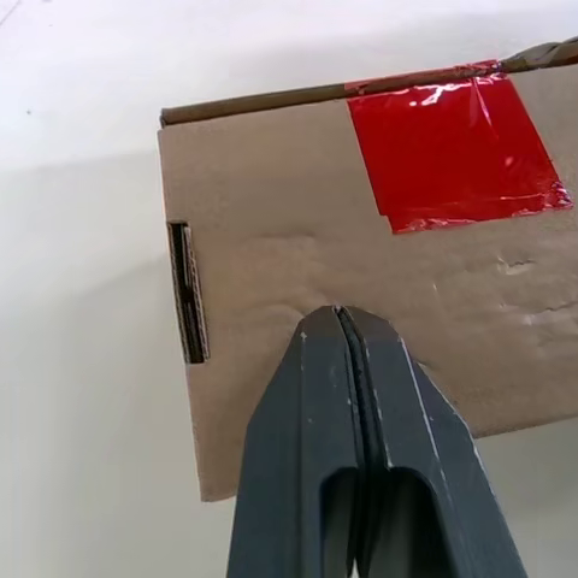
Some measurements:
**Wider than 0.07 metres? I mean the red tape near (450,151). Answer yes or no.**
no

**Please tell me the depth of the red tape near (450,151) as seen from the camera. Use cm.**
11.8

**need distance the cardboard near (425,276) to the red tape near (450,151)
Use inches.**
1.4

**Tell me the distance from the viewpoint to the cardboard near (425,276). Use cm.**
10.6

